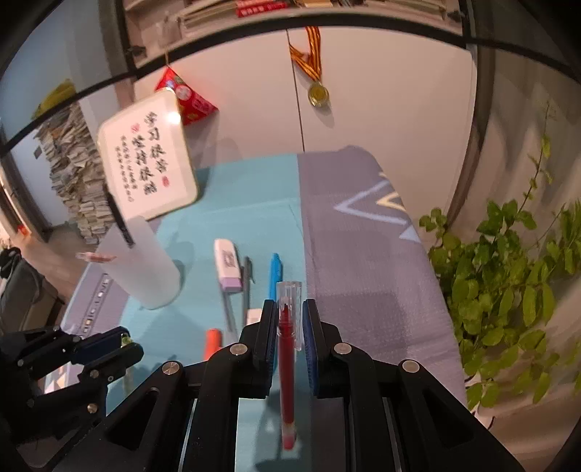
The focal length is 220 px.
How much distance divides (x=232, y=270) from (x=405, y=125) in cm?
59.7

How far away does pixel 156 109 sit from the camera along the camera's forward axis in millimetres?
303

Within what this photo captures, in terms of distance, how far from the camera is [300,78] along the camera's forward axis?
456mm

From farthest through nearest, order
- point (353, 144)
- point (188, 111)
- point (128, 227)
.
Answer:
point (353, 144) → point (188, 111) → point (128, 227)

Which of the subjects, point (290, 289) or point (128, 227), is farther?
point (128, 227)

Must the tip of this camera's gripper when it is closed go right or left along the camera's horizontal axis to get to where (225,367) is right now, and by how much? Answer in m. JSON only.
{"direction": "left", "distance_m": 0.023}

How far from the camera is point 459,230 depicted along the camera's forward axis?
2.328 ft

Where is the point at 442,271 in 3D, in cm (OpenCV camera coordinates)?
(34.7, 5.2, 41.9)

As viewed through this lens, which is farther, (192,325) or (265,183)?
(265,183)

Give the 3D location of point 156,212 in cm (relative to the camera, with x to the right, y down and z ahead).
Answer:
(-25.2, -6.8, 37.1)

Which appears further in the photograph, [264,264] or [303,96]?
[303,96]

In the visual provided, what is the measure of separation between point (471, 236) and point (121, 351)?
974mm

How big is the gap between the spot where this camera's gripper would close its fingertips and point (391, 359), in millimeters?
118

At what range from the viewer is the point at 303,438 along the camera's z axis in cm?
13.3

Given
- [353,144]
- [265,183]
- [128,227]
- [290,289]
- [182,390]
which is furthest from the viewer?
[353,144]

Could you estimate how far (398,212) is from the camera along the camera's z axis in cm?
29.4

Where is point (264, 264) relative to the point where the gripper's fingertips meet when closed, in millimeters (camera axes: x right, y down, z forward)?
(-29, -17, 137)

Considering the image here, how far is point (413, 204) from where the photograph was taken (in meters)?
0.693

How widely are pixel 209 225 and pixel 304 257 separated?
165mm

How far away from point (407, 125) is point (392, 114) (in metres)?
0.055

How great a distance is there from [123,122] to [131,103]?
360mm

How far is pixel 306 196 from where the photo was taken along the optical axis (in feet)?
1.136

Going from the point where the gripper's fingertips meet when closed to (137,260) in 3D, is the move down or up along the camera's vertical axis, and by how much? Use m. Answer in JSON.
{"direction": "up", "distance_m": 0.024}

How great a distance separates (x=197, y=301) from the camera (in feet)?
0.791

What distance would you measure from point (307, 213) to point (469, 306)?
32.2cm

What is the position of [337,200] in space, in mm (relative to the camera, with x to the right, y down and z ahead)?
(75, -72, 329)

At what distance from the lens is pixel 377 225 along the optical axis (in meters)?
0.283
